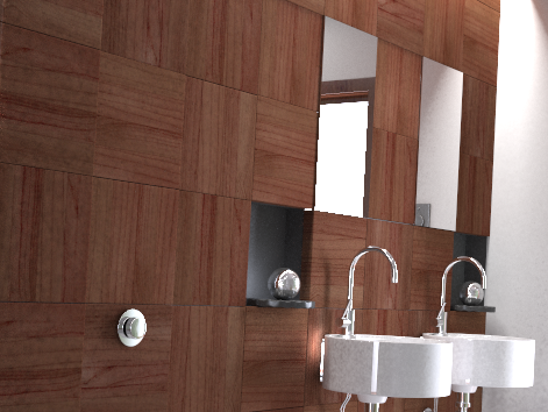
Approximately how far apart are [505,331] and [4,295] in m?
1.22

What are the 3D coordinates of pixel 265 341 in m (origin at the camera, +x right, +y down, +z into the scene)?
(-0.01, 0.24, 1.84)

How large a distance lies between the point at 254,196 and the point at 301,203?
0.11m

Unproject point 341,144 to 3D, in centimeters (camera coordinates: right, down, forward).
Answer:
(12, -10, 178)

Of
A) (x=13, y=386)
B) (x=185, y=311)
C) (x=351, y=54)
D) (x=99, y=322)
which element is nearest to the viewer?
(x=351, y=54)

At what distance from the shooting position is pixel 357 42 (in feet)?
5.83

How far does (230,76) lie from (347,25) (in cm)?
27

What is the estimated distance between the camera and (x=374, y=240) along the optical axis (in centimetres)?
172

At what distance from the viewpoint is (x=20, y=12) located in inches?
93.0

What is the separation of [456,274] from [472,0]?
0.43m

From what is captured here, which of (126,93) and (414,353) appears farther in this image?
(126,93)

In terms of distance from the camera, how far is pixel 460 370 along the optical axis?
5.23 ft

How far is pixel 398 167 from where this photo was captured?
1.70 m

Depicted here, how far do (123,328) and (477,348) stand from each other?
786 millimetres

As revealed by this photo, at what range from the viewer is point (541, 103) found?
155 centimetres

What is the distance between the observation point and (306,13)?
185 centimetres

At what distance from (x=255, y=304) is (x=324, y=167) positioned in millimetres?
282

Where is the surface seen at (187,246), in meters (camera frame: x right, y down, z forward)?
(-0.16, 0.08, 1.98)

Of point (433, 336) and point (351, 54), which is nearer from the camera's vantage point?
point (433, 336)

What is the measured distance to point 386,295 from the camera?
1691 millimetres

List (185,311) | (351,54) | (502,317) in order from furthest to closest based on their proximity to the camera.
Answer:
(185,311) → (351,54) → (502,317)

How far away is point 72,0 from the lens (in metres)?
2.25

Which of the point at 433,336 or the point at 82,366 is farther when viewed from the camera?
the point at 82,366
